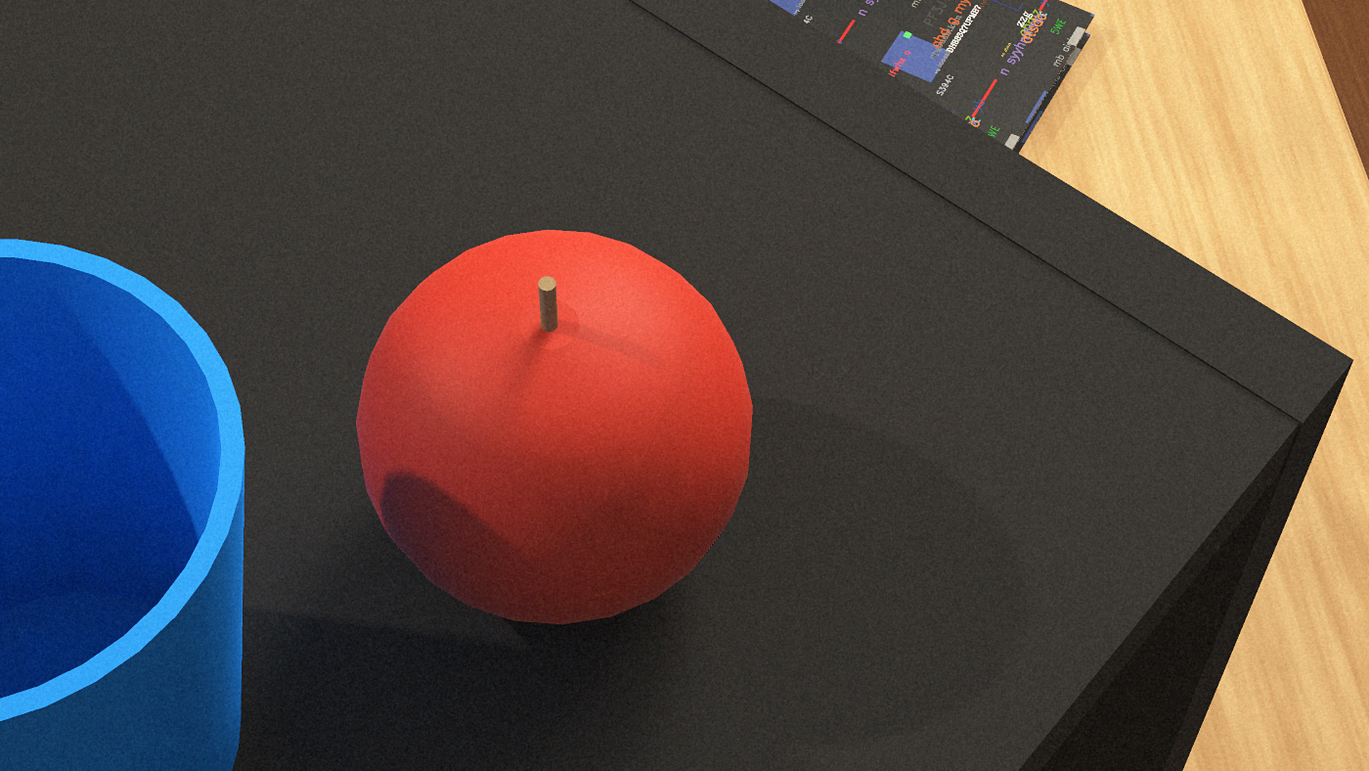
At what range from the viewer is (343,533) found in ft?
1.350

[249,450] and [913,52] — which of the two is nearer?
[249,450]

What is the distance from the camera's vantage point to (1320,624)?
2.479ft

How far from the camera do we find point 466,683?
39.7cm

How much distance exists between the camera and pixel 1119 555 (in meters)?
0.411

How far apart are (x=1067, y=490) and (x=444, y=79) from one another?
13.6 cm

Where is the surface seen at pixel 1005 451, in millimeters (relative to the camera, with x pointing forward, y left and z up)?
(421, -53, -11)

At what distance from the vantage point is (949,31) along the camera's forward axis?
2.835 ft

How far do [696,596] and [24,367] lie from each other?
11.1cm

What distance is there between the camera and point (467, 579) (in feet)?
1.227

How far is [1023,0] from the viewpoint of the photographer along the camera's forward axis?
87.2 cm

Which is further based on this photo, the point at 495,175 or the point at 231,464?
the point at 495,175

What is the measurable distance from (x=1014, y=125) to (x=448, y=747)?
49.4 cm

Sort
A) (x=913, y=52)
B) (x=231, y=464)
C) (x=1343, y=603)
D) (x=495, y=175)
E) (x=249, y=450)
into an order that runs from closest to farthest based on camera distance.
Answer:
(x=231, y=464) < (x=249, y=450) < (x=495, y=175) < (x=1343, y=603) < (x=913, y=52)

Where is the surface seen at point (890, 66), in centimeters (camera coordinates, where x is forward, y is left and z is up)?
(85.6, -6.9, 10.7)

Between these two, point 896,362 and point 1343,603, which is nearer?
point 896,362

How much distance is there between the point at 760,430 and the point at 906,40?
460mm

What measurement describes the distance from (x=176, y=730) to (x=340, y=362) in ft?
0.325

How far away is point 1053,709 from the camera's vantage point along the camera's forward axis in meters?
0.396

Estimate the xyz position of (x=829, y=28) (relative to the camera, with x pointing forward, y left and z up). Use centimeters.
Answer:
(86.4, -4.9, 12.1)

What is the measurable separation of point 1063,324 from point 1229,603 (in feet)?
0.250

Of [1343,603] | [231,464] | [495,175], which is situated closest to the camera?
[231,464]

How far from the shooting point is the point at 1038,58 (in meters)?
0.858
